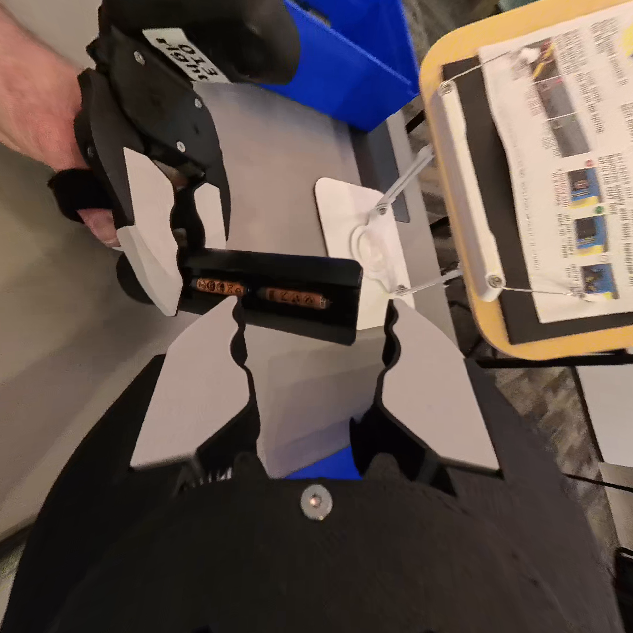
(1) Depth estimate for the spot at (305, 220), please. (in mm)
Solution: Its depth is about 356 millimeters.
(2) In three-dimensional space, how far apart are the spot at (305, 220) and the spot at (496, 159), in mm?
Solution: I'd say 213 millimeters.
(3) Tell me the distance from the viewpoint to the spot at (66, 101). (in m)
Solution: 0.144 meters or so.
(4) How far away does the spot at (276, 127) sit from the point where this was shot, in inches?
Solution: Depth: 14.1 inches.
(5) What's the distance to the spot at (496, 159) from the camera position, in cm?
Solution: It's roughly 25.3 centimeters from the lens.
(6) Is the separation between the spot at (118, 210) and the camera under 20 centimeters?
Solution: yes
